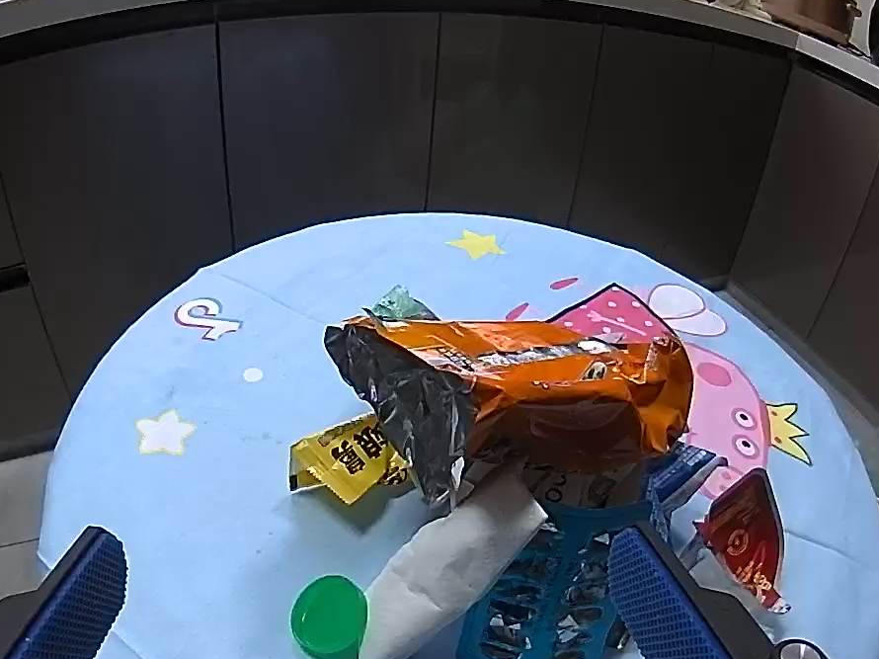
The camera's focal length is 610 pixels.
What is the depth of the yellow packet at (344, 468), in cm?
32.1
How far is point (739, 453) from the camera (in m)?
0.353
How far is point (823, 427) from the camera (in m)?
0.367
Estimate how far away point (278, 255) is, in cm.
52.0
